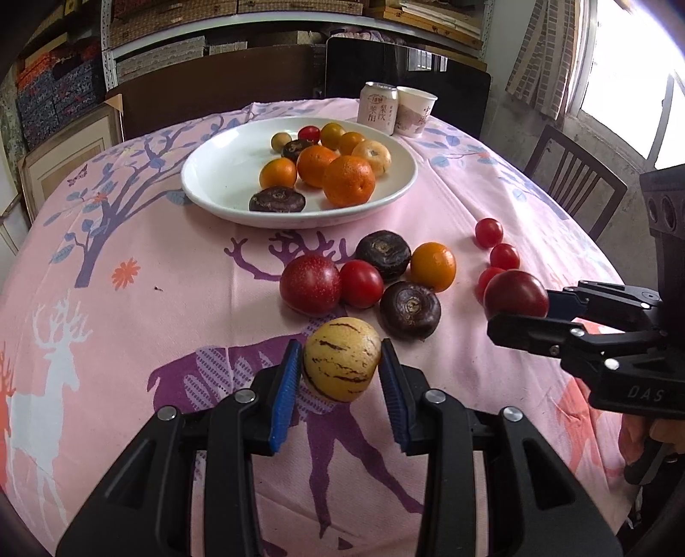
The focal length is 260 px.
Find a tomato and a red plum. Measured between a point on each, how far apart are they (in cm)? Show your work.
Tomato: pixel (360, 283), depth ~ 16.4 cm
Red plum: pixel (310, 283), depth ~ 14.5 cm
Offset across the image ~ 2.9 cm
Depth offset = 16.4 - 14.5 = 1.9 cm
Total distance = sqrt(offset across the image**2 + depth offset**2) = sqrt(2.9**2 + 1.9**2) = 3.5 cm
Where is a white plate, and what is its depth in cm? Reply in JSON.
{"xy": [214, 172], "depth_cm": 25.6}
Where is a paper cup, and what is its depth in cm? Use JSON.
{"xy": [415, 110], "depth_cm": 35.9}
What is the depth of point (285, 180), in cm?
22.0
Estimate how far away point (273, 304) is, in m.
0.17
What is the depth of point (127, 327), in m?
0.15
